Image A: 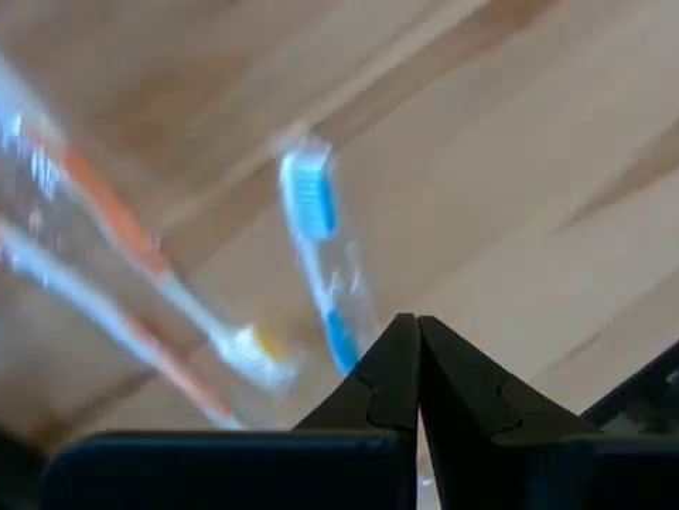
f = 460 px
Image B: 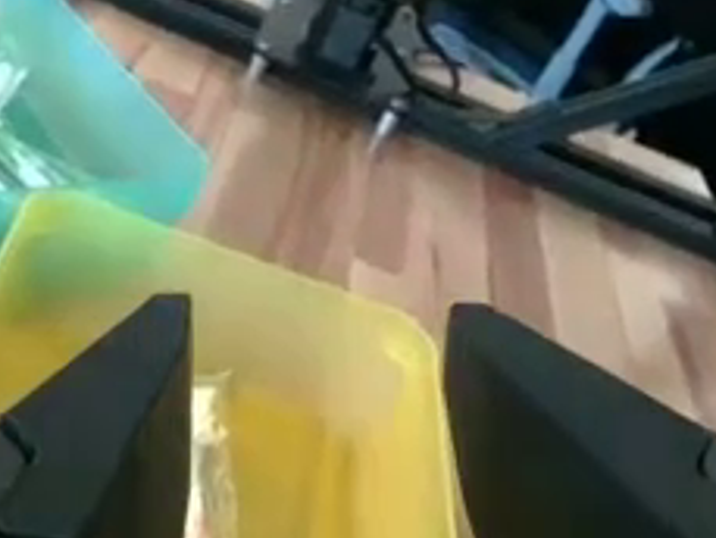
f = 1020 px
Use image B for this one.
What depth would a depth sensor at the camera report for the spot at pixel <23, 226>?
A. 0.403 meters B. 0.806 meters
A
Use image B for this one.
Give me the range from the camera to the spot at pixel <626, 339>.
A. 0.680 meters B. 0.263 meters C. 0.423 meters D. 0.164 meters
A
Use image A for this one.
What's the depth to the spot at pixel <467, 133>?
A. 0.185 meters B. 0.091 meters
A
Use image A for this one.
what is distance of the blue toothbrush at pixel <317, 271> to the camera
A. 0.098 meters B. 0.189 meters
B
